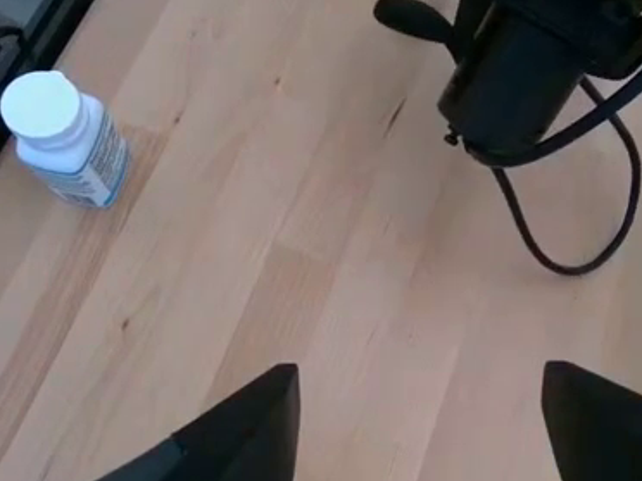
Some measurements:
I need to move sideways to line up with the white cap seen at (40, 100), and the move is 189 mm to the left.
Taken left-right from the claw, the white bottle seen at (71, 147) is located 179 mm to the left.
In the eye-in-hand camera, the up/down gap between the gripper's aim and the white bottle seen at (71, 147) is 23 mm up.
